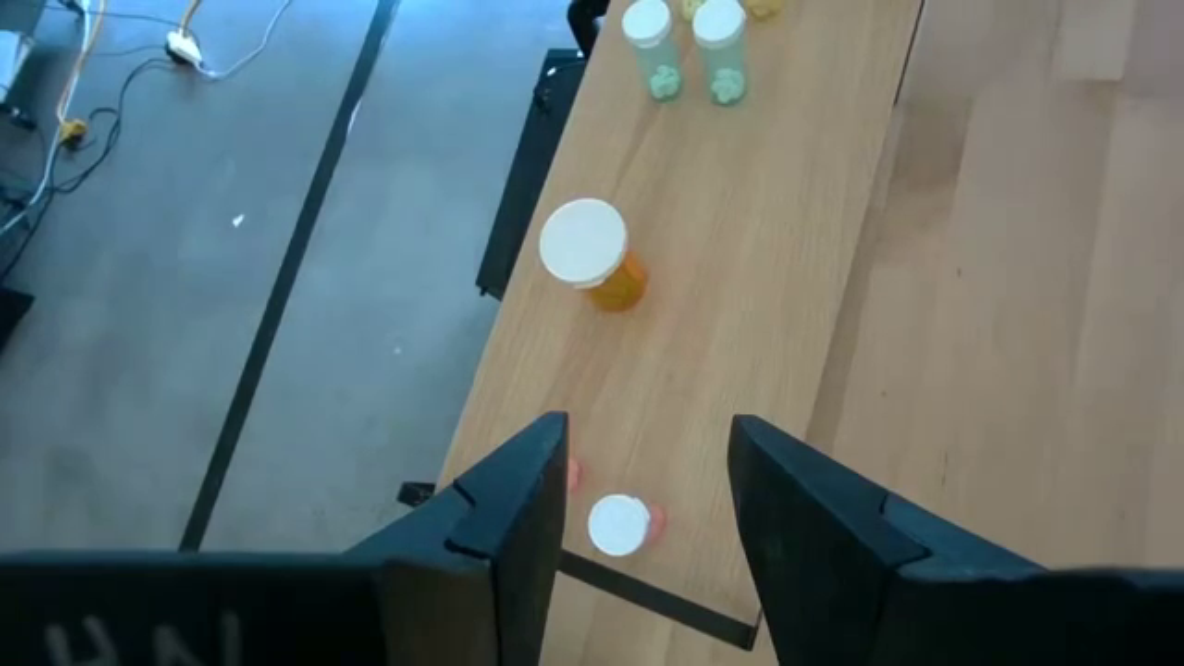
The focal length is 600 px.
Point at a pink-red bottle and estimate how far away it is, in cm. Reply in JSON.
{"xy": [620, 528], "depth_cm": 27.3}
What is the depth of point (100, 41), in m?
2.166
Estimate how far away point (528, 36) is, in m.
1.599
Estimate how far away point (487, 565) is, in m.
0.056
